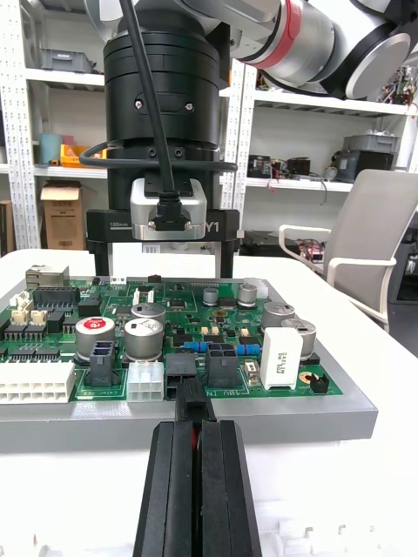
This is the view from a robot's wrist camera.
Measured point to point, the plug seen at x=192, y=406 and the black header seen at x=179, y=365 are 26 millimetres apart.
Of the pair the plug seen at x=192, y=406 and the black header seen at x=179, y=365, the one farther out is the black header.
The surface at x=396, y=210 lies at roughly 1233 millimetres from the camera.
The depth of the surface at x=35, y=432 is 123 millimetres.
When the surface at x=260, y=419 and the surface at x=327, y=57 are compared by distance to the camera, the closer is the surface at x=260, y=419.
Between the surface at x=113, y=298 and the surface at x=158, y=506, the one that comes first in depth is the surface at x=158, y=506.
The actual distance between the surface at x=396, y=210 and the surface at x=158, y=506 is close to 1387 millimetres.
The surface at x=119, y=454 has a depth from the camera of 133 millimetres.
